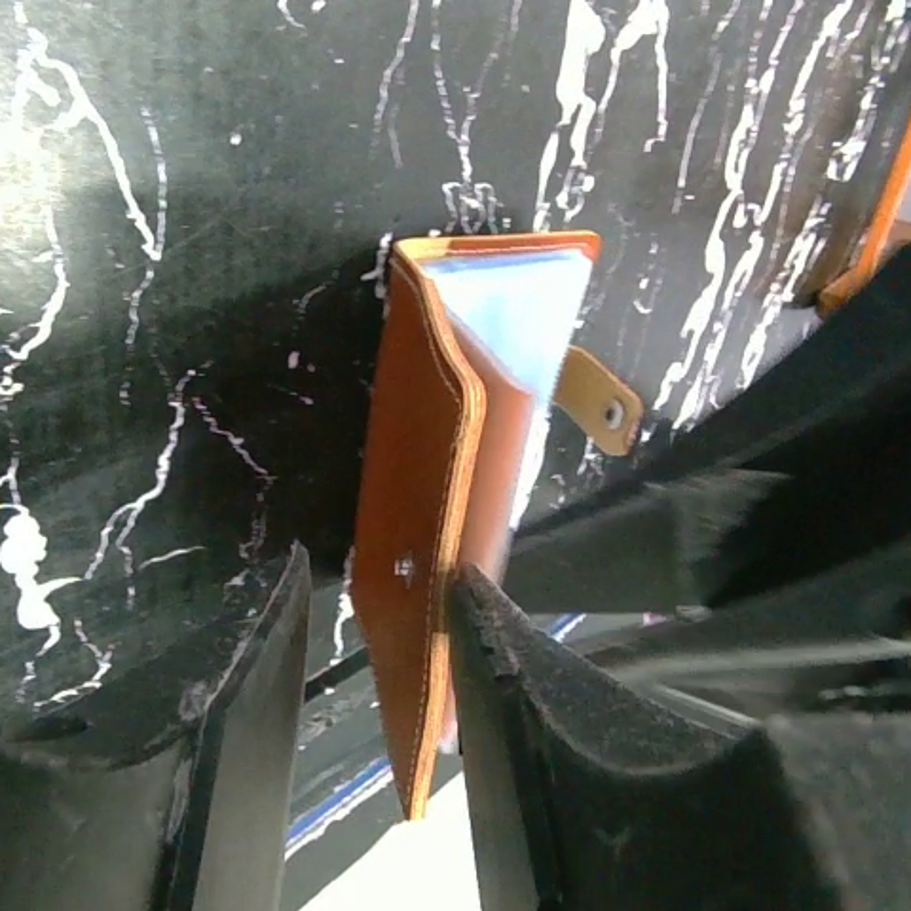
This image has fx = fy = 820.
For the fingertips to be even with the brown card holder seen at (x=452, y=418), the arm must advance 0.5in.
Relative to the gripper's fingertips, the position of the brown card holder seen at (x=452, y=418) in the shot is higher.
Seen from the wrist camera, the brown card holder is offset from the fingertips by 0.5in right.
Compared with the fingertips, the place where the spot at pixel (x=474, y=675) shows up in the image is lower.
